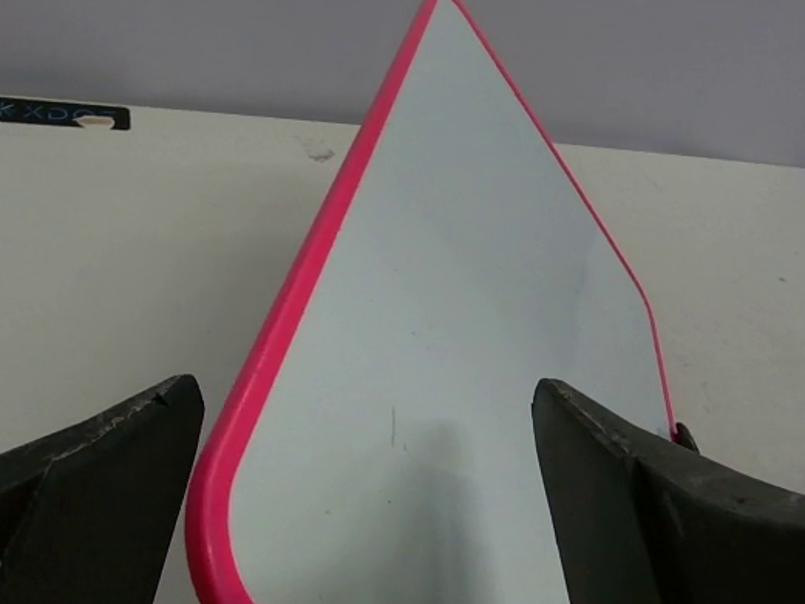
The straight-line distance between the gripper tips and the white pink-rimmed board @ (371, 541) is 3.6 centimetres.
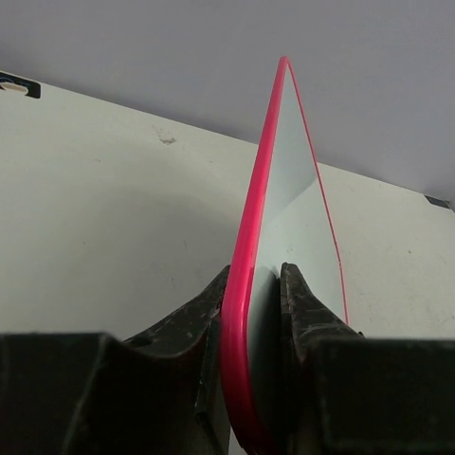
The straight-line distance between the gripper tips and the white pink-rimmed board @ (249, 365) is 6.3 centimetres.
